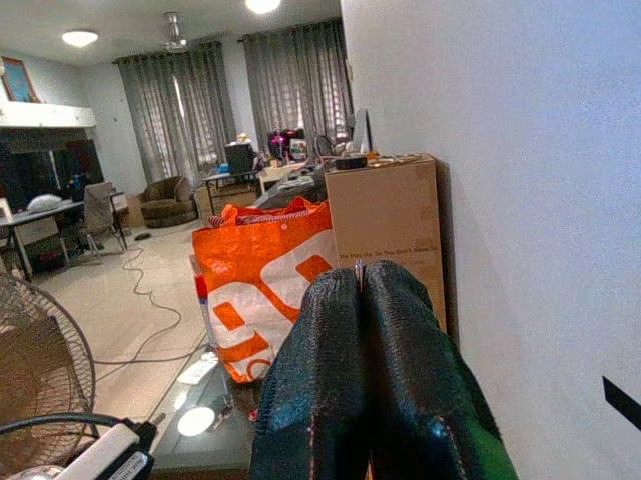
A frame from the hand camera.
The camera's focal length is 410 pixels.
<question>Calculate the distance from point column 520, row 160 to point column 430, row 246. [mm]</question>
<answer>Around 270mm.</answer>
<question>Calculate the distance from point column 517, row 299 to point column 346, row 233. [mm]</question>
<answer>Around 305mm.</answer>
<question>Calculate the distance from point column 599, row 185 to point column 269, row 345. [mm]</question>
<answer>Around 653mm.</answer>
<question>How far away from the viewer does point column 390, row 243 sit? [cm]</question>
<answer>Close to 65cm.</answer>
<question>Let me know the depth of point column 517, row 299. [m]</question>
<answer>It's about 0.42m away.</answer>
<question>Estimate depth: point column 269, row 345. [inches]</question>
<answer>31in, roughly.</answer>
